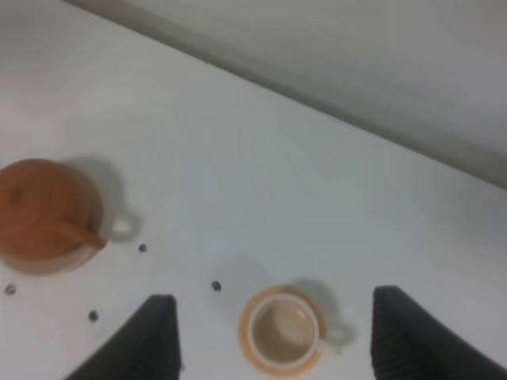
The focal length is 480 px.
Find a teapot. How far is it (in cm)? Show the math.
Location: (43, 214)
Opposite edges: (52, 162), (52, 258)
Apparent span = 258 − 162 = 96 px
Real span ≈ 8.4 cm
Distance from the camera = focal length × real span ÷ apparent span = 480 × 8.4 ÷ 96 = 42.0 cm
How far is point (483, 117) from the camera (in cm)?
43.3
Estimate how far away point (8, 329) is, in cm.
44.0
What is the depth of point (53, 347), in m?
0.433
